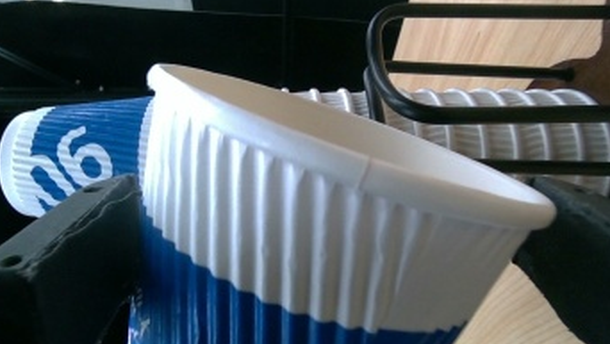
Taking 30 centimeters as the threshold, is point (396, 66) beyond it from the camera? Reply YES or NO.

NO

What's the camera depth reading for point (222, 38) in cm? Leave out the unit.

135.1

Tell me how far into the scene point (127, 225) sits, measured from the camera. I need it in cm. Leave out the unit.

7.7

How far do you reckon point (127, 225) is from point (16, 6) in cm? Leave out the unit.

155.2

